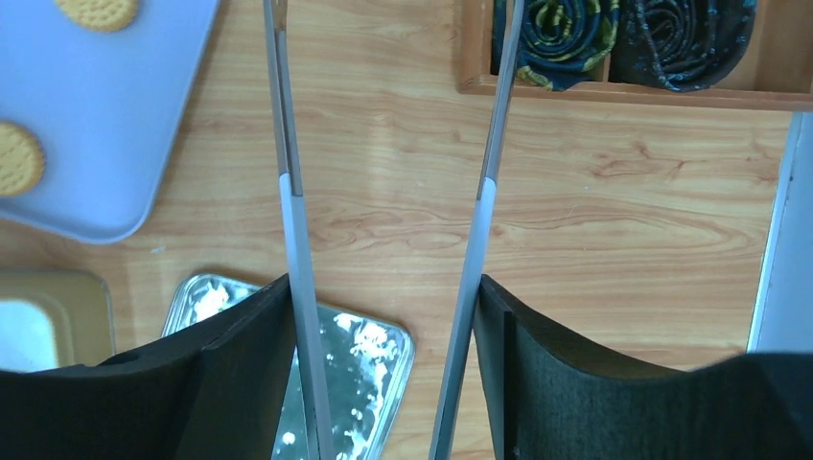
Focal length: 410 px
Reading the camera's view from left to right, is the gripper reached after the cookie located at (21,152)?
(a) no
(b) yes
b
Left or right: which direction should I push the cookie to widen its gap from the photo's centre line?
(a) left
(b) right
a
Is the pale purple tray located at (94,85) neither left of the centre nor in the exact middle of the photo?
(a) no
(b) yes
a
